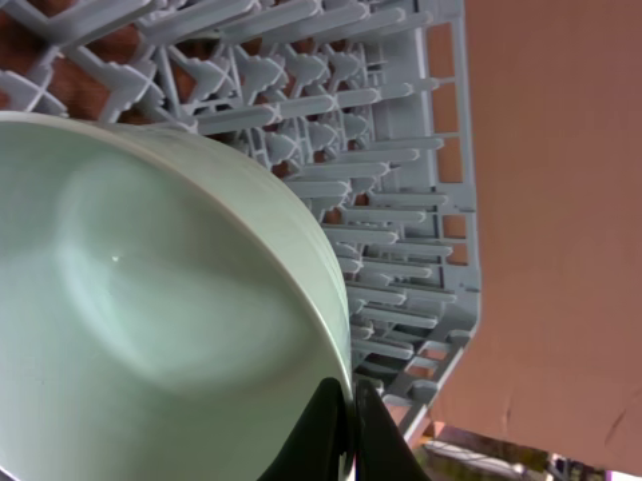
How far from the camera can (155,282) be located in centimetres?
15.1

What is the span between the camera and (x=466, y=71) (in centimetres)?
40.5

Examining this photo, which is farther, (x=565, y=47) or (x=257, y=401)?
(x=565, y=47)

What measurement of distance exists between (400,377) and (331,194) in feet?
0.640

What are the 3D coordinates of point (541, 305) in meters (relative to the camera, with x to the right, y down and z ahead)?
(0.248, 0.073, 0.474)

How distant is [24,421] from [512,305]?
47.6 centimetres

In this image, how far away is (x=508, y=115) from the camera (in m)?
0.439

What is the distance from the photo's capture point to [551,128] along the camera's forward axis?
423 millimetres

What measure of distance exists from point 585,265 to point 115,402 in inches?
17.92

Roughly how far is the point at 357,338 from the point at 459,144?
0.224 m

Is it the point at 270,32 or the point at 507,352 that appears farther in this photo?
the point at 507,352

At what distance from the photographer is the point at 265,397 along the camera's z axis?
0.149m

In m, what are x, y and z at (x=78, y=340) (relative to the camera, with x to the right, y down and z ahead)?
(-0.077, 0.032, 0.142)

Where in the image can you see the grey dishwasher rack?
[380, 159]

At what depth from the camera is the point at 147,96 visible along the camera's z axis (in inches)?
9.54

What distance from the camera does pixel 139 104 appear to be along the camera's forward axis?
24.7 cm

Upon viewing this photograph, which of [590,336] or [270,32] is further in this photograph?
[590,336]

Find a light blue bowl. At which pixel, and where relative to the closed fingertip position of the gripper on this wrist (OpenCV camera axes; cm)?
[121,294], offset (-7.2, -1.6, 5.4)

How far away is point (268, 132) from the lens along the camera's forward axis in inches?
12.50
